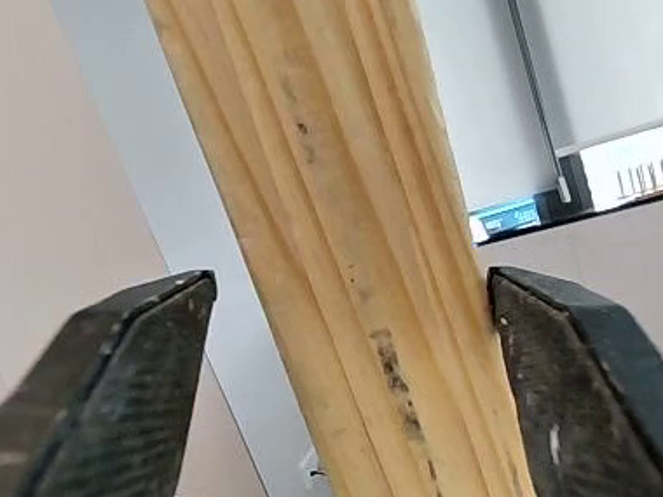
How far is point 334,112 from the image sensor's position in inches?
3.93

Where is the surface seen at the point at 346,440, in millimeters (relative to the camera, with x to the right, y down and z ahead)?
(3, 38, 104)

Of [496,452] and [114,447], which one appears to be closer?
[114,447]

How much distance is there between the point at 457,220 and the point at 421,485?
0.054 meters

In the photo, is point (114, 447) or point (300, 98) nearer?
point (114, 447)

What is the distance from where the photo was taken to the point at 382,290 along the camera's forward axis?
10.2 cm

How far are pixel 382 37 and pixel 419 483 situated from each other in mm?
87

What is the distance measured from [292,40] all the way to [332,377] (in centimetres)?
6.4

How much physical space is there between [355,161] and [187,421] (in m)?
0.056

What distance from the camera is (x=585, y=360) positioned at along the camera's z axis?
63mm

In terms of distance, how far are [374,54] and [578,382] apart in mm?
68

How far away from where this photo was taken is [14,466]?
5.7 cm

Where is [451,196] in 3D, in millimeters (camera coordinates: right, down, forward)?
(24, -10, 104)

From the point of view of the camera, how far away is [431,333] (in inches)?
4.03

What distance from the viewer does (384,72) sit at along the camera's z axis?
0.101 meters

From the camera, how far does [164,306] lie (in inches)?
3.38

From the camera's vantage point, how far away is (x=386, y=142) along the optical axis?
101 mm

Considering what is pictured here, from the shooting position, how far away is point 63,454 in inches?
2.34

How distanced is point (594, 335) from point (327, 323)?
0.050 metres

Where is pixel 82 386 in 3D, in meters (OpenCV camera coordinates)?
(-0.029, 0.016, 0.063)
